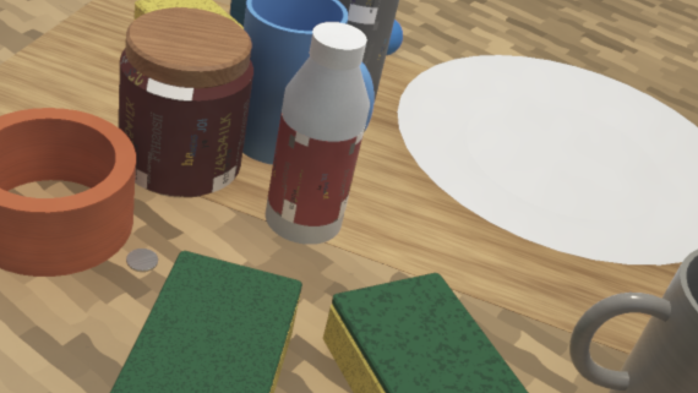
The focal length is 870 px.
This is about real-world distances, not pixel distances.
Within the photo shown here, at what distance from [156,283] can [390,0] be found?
26.0 centimetres

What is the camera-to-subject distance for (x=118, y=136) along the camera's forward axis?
0.511m

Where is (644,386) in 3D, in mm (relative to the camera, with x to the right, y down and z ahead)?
(148, 95, 449)

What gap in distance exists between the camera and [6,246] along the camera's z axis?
464mm

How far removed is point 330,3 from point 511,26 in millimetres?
308

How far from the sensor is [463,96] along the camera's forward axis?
2.290 feet

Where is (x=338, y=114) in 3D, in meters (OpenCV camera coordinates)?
(-0.006, -0.046, 0.483)

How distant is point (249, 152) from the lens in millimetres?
596

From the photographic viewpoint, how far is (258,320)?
1.406 feet

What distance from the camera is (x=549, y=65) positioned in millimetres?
755

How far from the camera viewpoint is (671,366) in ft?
1.410

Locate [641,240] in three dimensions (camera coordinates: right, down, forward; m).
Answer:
(0.192, 0.029, 0.587)

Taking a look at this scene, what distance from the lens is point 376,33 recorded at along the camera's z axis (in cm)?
61.9

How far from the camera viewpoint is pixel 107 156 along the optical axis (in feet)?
1.694
